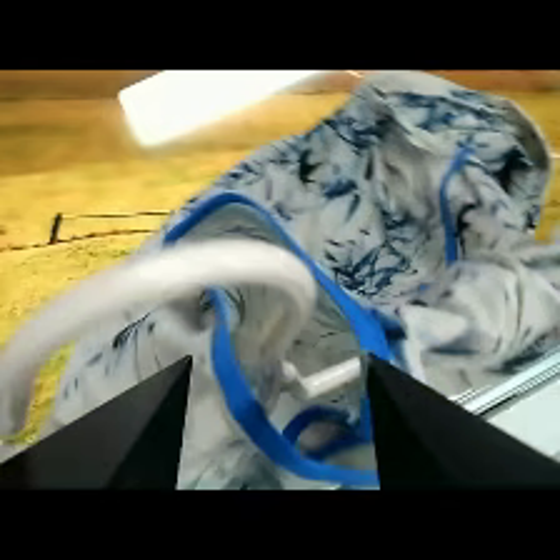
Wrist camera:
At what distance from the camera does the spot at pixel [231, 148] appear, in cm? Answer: Around 54.3cm.
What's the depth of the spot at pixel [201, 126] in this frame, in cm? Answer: Around 54.4cm.
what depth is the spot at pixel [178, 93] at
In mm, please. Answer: Around 545mm.
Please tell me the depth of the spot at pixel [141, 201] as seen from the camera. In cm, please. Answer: Around 53.2cm.
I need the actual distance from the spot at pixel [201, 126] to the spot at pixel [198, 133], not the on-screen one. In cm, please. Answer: Around 0.7cm.
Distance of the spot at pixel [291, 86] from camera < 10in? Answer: No.
